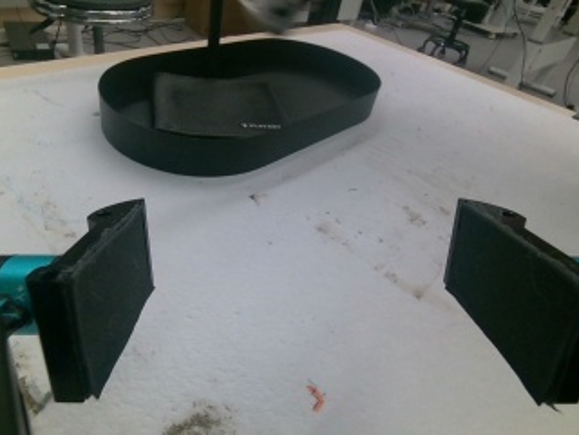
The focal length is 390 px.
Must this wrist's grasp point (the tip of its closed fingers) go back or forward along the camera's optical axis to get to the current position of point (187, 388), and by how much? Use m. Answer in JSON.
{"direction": "forward", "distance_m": 0.046}

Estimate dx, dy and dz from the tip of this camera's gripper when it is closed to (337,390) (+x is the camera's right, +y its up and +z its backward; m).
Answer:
(0.019, -0.069, -0.061)

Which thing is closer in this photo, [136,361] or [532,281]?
[532,281]

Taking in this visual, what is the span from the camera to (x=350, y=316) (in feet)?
0.684

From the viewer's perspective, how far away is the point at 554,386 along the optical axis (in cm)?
7.3

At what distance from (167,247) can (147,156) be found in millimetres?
81

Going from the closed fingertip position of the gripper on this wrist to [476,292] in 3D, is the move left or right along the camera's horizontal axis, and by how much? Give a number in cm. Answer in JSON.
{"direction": "right", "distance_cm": 4.2}

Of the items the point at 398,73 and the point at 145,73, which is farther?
the point at 398,73

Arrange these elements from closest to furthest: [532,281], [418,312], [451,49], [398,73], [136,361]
[532,281], [136,361], [418,312], [398,73], [451,49]

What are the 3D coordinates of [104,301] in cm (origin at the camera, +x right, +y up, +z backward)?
(-3.7, -1.7, -7.6)

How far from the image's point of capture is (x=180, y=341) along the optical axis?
0.574ft

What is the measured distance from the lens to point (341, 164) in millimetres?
327

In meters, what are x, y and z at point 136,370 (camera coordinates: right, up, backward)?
(-0.064, -0.064, -0.161)

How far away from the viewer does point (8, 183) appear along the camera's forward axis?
0.747 feet

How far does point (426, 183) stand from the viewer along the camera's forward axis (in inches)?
13.05

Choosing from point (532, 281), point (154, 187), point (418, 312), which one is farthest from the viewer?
point (154, 187)

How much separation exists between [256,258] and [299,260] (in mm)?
26

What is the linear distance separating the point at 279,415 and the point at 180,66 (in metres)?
0.323

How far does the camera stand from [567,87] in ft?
9.711

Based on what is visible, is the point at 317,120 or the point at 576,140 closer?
the point at 317,120

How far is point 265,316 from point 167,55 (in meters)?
0.273

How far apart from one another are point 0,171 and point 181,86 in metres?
0.161

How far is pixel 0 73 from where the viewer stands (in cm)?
33.1

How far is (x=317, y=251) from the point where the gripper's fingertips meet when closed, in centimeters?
12.8

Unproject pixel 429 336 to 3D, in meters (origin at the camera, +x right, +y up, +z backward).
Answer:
(0.073, -0.062, -0.210)

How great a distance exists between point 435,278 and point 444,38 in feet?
11.014

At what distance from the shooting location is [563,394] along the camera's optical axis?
7.3cm
